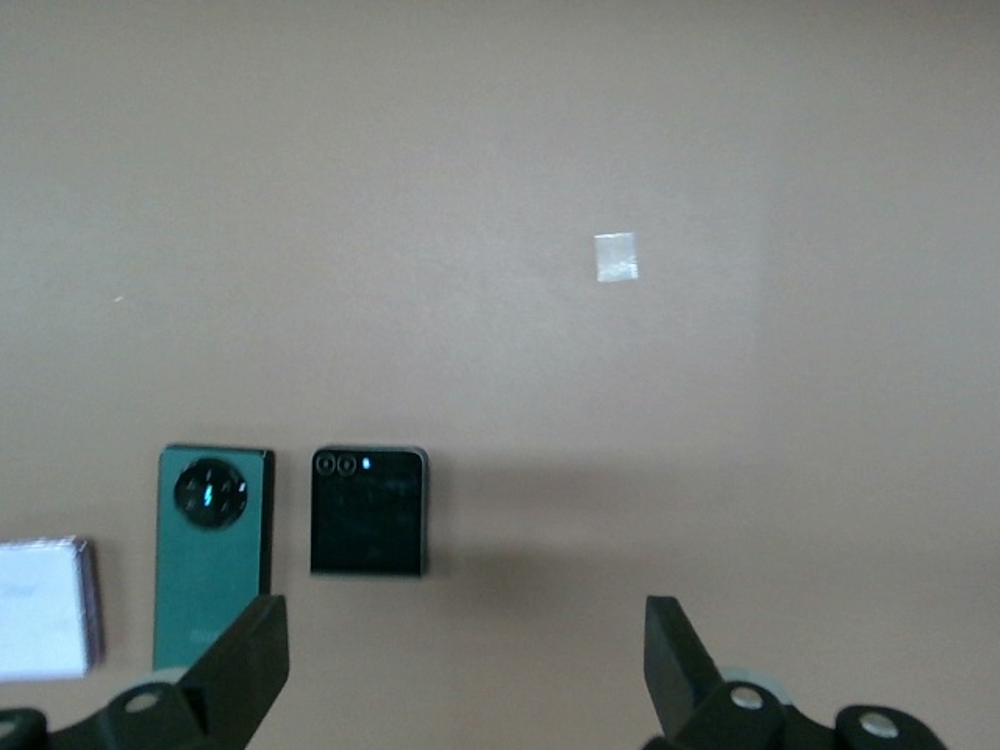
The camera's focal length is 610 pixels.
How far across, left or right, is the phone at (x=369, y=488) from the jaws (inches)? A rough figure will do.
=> left 3
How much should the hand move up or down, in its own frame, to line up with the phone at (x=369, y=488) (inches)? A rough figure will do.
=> down 1
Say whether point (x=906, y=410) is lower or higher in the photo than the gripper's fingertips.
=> higher
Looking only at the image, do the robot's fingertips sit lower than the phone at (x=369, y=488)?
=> yes
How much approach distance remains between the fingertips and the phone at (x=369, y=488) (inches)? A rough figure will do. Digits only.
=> 8
